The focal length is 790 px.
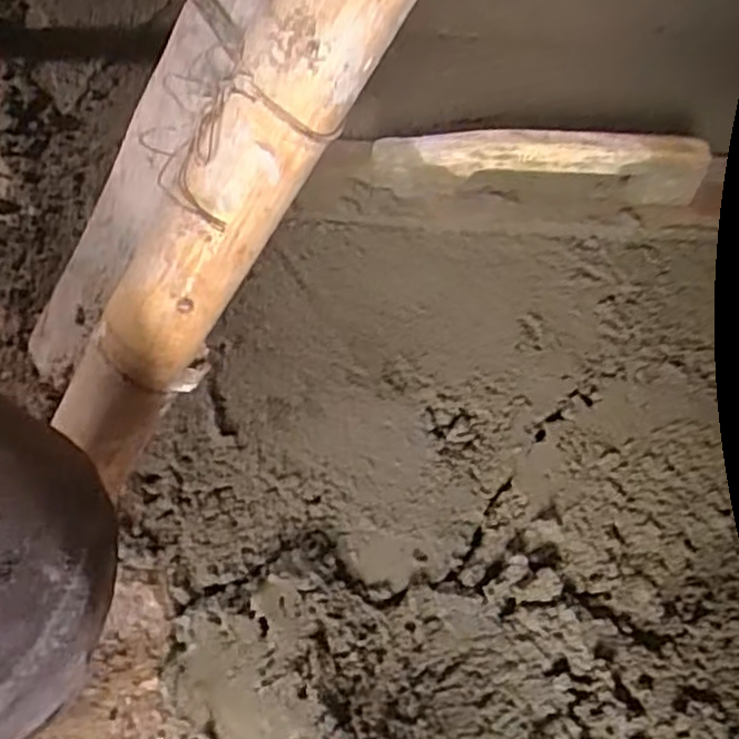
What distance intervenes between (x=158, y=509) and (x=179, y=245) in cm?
32.3

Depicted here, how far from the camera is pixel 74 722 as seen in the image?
515mm

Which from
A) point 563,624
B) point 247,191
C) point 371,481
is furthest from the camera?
point 371,481

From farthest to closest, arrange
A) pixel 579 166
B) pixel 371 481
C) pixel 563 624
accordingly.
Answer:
pixel 579 166
pixel 371 481
pixel 563 624

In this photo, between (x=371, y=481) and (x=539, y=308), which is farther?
(x=539, y=308)

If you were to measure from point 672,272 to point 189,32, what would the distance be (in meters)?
0.503

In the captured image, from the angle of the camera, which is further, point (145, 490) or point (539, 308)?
point (539, 308)

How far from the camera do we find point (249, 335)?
66.3 centimetres

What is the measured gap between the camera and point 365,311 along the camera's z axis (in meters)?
0.675

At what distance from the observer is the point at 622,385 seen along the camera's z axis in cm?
64.3

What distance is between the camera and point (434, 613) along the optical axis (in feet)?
1.824

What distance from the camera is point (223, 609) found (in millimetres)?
549

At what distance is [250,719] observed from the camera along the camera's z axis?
0.508m

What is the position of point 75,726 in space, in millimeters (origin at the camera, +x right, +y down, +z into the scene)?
(-191, 231, 514)

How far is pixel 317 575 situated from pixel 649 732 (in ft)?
0.777

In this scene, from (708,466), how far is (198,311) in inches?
17.35

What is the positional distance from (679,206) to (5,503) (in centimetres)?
63.3

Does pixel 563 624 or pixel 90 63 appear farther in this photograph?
pixel 90 63

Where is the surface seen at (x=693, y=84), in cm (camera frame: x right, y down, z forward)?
(29.5, -26.0, 72.0)

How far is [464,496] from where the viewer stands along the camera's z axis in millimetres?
601

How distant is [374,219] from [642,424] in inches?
11.55

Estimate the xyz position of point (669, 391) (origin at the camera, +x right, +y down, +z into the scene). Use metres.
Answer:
(0.241, 0.017, 0.637)

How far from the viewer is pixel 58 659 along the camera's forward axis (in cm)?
23.4
